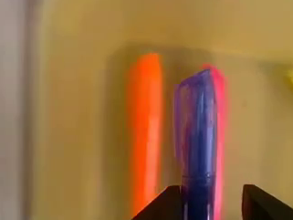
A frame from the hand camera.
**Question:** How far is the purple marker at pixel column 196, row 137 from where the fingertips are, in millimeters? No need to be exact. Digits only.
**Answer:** 23

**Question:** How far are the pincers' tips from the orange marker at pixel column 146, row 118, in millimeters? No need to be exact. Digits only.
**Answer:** 51

